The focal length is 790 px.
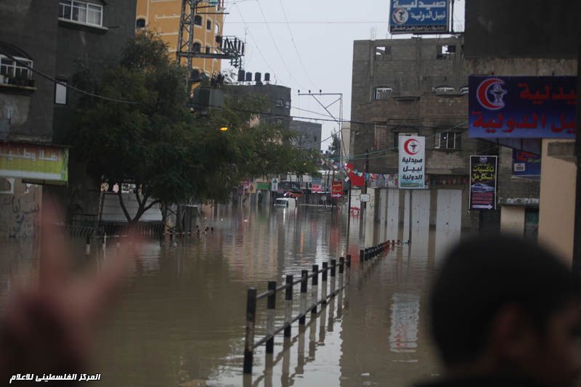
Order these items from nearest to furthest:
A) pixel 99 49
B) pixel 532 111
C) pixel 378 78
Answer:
1. pixel 532 111
2. pixel 99 49
3. pixel 378 78

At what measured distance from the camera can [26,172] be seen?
81.2 feet

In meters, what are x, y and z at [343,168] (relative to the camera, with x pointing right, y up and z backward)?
(3.82, 1.79, -57.53)

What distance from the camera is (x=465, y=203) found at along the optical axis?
5466 cm

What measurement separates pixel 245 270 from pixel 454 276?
20.2 metres

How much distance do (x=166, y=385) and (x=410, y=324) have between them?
588cm

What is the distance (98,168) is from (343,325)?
903 inches

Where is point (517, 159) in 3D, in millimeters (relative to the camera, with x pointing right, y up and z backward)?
(6712, 1010, -23469)

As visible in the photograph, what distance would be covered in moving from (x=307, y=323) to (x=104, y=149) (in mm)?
20386

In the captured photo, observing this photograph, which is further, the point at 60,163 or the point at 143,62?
the point at 143,62

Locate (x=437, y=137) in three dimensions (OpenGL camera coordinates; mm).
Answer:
(9209, 3502, -49688)

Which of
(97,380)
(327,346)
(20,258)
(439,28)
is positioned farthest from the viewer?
(439,28)

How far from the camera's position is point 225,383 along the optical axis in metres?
8.66

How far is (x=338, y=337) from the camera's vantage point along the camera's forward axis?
11859mm

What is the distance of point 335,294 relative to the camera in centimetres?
1647

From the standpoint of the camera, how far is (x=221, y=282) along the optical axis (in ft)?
60.5

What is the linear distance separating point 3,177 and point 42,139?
13.1ft

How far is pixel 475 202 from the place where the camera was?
122 ft

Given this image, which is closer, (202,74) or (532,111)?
(532,111)

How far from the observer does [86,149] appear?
32000 mm

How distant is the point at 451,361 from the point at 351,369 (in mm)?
8140

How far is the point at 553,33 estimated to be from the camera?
13.0 m
